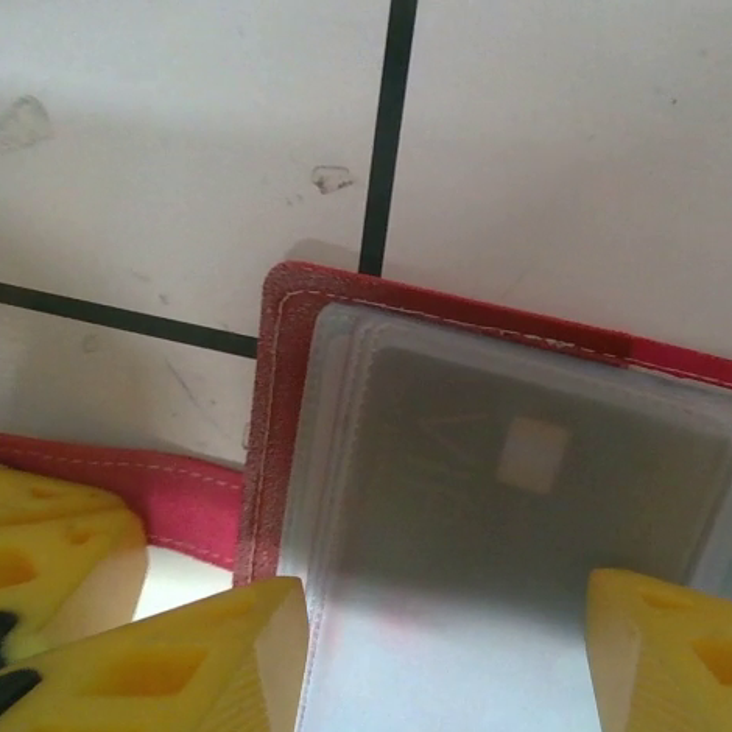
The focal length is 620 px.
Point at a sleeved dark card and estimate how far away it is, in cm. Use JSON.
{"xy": [556, 468], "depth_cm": 9.5}
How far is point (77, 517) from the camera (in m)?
0.104
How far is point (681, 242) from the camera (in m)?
0.088
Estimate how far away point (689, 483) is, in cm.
9.2
